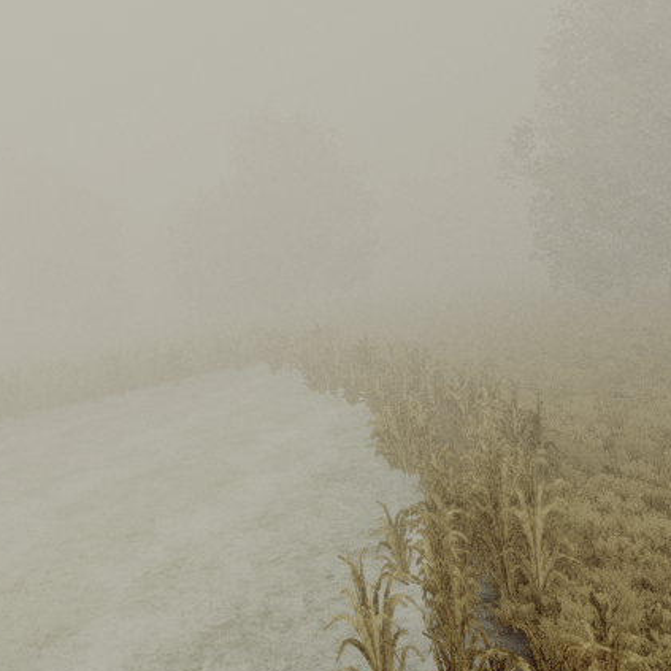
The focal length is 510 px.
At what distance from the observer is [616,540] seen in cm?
747

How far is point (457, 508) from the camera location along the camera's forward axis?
22.4 ft

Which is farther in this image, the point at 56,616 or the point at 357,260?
the point at 357,260

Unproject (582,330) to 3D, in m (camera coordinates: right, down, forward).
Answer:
(10.78, -0.30, 22.29)

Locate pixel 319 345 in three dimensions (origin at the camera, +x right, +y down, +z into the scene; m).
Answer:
(-0.67, 0.31, 21.33)

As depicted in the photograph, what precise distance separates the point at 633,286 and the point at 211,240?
33462 millimetres

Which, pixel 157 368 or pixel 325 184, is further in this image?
pixel 325 184

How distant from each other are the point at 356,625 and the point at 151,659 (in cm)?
384

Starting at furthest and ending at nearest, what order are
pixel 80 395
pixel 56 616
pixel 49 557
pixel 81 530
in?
pixel 80 395 → pixel 81 530 → pixel 49 557 → pixel 56 616

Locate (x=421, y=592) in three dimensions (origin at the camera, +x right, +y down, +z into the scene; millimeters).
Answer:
(1304, 3869, 8180)

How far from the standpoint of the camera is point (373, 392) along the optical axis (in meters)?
16.3

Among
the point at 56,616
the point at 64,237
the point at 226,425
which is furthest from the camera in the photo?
the point at 64,237

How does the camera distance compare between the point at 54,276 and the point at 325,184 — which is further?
the point at 54,276

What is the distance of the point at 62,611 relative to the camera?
9.39 metres

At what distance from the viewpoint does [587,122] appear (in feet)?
93.8

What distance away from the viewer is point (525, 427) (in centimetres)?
1016

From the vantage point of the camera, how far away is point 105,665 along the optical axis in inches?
312

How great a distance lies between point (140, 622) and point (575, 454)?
340 inches

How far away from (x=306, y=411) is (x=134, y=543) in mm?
8035

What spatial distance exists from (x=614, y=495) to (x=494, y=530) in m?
3.06
